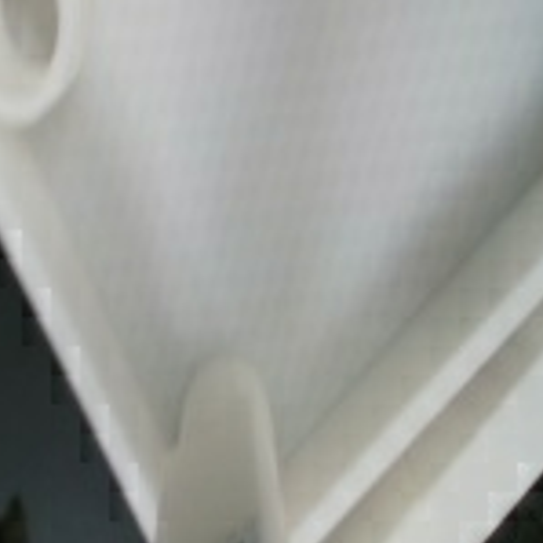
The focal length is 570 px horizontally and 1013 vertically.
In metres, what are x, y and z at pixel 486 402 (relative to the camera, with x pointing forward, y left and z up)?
(0.192, -0.069, -0.024)

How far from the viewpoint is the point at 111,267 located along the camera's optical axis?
193 millimetres

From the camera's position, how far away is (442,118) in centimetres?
19.4

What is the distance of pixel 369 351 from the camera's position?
20.6cm

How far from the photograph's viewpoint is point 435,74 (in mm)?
192

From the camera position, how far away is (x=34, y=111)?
0.521 ft

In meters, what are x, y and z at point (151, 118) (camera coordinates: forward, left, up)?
(0.186, 0.039, 0.028)

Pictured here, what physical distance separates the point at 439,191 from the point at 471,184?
11mm

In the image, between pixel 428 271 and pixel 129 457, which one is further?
pixel 428 271

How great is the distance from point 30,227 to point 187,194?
0.051 metres

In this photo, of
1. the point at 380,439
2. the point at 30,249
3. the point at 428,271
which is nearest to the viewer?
the point at 30,249

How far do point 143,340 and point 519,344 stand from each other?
0.124m

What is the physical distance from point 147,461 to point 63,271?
1.65 inches

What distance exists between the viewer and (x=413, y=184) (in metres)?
0.197

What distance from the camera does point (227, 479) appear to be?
0.156 metres

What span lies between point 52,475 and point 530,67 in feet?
0.600

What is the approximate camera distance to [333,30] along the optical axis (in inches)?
7.33

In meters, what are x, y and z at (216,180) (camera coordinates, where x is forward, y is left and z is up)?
(0.191, 0.018, 0.017)

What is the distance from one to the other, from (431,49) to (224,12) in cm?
6.8

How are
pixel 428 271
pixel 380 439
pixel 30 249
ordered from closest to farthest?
pixel 30 249 < pixel 380 439 < pixel 428 271

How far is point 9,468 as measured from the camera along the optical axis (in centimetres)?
20.5

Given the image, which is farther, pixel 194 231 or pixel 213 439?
pixel 194 231
